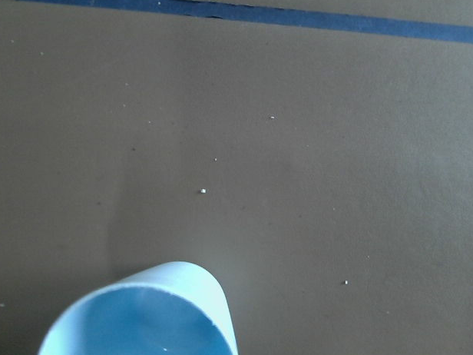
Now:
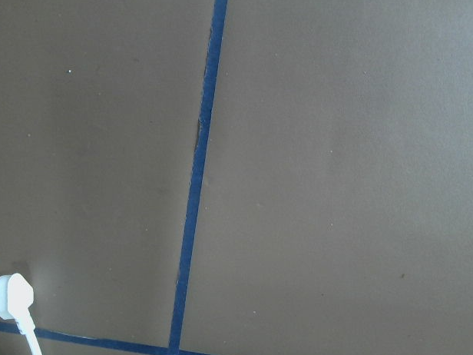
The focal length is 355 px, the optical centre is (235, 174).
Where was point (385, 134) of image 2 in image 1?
out of view
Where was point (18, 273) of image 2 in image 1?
out of view
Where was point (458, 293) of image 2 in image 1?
out of view
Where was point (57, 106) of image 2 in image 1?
[325, 330]
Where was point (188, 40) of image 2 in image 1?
out of view
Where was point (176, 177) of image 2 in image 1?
out of view
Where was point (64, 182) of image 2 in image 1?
out of view
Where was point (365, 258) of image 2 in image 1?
out of view
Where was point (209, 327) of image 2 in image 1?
out of view
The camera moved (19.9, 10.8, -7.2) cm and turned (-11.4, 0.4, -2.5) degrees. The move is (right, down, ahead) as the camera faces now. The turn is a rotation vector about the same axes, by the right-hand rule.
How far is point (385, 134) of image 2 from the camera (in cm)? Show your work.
In image 1: out of view, so can't triangulate
Estimated depth ≈ 29.5 cm
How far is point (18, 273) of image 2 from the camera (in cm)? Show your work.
In image 1: out of view, so can't triangulate
Estimated depth ≈ 31.2 cm
